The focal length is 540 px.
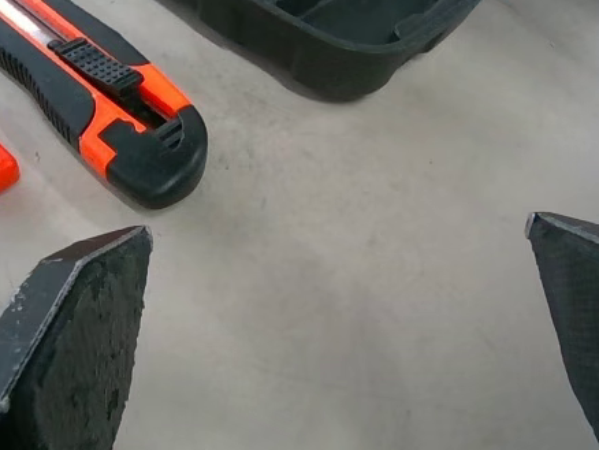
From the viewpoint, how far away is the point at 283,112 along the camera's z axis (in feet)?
0.62

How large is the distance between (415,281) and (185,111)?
0.09 m

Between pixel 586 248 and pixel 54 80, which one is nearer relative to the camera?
pixel 586 248

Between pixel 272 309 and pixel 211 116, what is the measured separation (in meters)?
0.07

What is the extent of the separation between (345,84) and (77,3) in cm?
10.1

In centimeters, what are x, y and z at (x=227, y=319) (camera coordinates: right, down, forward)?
(-1.9, 2.5, 14.5)

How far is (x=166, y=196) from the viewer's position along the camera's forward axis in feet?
0.50

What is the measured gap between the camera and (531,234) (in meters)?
0.10

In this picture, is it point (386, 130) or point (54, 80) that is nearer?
point (54, 80)

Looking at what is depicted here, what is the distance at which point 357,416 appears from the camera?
14.1cm

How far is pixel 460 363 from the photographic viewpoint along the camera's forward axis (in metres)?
0.16

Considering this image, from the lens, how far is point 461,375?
0.505 feet

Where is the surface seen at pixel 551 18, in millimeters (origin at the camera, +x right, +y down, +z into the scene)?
(130, -106, 275)

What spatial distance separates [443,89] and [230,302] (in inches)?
5.18

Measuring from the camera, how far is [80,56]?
0.17m

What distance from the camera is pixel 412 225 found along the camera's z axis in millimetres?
180

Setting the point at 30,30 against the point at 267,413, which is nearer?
the point at 267,413

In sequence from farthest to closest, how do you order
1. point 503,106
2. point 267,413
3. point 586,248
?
point 503,106 > point 267,413 > point 586,248

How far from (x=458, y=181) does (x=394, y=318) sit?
6.4cm

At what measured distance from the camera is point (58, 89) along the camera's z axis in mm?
159

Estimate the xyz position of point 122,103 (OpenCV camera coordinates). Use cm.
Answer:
(-5.5, -3.8, 16.5)

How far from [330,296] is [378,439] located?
41 millimetres

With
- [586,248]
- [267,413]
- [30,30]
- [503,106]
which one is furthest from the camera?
[503,106]
